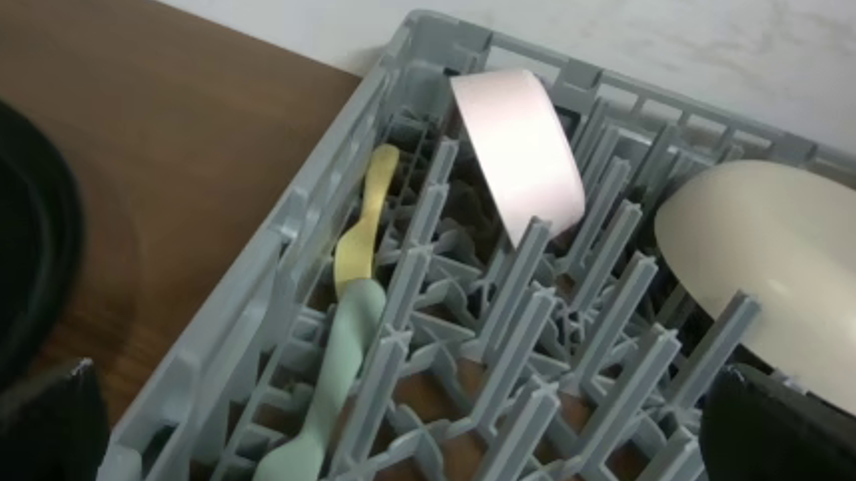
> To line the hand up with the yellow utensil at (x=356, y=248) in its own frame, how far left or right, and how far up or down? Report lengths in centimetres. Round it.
left: 3 cm, then down: 12 cm
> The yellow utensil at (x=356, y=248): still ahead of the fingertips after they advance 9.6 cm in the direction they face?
yep
